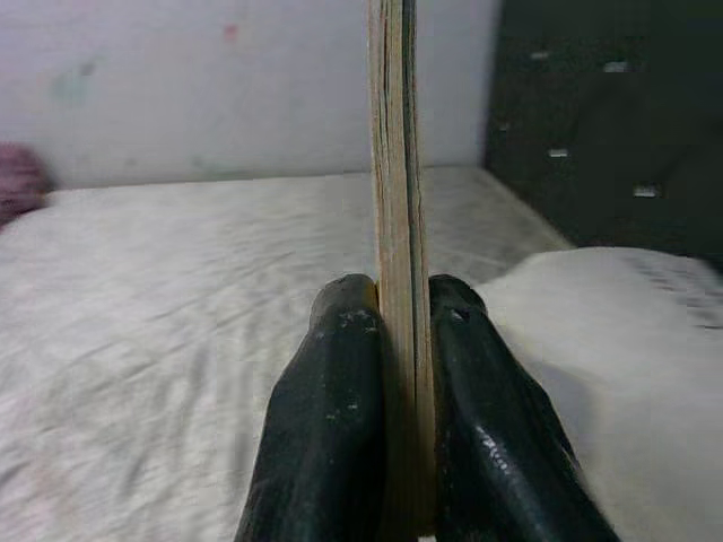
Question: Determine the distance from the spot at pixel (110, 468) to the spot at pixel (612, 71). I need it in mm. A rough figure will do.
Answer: It's about 945 mm.

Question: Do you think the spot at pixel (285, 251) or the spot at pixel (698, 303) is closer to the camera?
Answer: The nearer one is the spot at pixel (698, 303).

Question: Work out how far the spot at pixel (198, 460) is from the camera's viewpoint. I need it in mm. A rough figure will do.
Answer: 525 mm.

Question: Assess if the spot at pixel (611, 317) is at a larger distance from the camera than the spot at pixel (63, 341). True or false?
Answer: False

